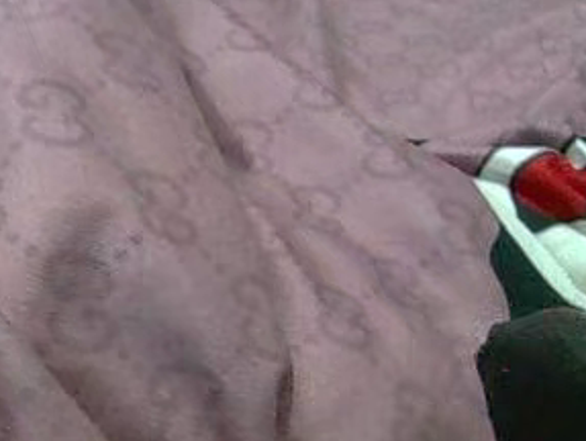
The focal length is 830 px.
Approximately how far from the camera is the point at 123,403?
120mm

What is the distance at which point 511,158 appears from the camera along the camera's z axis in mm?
273

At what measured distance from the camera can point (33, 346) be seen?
4.42 inches

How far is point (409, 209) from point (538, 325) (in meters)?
0.11

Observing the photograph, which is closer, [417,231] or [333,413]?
[333,413]

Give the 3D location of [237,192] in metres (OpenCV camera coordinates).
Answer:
(-0.012, -0.006, 0.174)

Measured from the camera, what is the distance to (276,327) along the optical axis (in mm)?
152

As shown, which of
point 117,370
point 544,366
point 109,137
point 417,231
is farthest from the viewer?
point 417,231

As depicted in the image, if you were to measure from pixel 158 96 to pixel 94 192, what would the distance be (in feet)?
0.12

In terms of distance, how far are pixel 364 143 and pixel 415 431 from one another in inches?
3.12

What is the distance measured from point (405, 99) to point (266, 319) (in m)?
0.21

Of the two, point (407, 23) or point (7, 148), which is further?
point (407, 23)

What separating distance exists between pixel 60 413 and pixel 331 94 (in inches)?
5.56

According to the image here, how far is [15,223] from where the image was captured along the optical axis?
0.404 feet

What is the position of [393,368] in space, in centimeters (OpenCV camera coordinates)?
(2.0, 3.0, 17.4)

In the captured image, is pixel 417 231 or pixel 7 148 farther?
pixel 417 231

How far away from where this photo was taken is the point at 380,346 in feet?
0.58

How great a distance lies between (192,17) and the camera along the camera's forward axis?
0.735 feet

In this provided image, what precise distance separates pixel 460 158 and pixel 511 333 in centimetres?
18.4

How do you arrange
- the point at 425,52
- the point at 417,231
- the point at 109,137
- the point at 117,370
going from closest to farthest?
the point at 117,370 → the point at 109,137 → the point at 417,231 → the point at 425,52

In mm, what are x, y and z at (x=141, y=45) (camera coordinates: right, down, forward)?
(-32, -37, 178)

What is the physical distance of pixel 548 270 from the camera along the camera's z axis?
23.1cm

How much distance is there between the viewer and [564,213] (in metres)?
0.27
